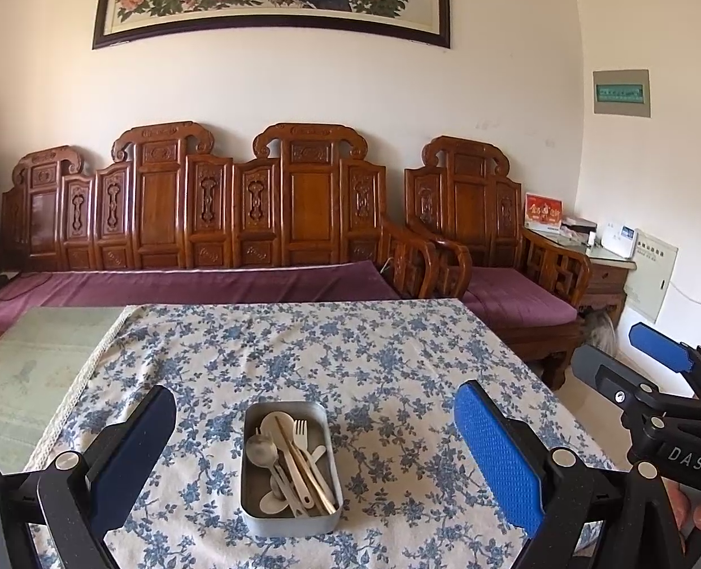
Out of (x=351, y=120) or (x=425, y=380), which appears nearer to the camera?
(x=425, y=380)

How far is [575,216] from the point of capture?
1893 mm

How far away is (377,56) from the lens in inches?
56.14

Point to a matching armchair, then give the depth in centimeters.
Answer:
[485, 243], 174.0 centimeters

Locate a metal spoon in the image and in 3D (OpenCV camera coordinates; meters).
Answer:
(261, 451), at (-0.120, 0.234, 0.433)

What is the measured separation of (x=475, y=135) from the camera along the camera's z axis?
165.9cm

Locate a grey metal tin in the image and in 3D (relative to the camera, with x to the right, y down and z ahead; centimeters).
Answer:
(288, 470), at (-8.1, 25.9, 42.9)

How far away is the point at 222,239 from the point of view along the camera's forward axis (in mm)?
1484

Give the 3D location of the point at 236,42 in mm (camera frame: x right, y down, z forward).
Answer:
(-502, -1142, 1274)

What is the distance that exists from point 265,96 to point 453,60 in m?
0.987

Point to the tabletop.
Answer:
[5, 390]

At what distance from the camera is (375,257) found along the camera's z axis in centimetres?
164.2

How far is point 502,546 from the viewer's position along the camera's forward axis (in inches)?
13.03

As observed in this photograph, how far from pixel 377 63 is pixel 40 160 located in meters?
1.808

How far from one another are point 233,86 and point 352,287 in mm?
1074

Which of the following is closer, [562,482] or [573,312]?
[562,482]

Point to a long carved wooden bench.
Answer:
[215, 220]

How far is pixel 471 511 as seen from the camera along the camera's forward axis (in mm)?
391

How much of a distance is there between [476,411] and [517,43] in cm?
221.9

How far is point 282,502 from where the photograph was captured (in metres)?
0.377

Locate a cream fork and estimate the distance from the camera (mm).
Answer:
(302, 438), 492 mm

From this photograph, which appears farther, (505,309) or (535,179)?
(535,179)

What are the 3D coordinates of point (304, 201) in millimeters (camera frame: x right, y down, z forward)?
(-204, -379, 1537)
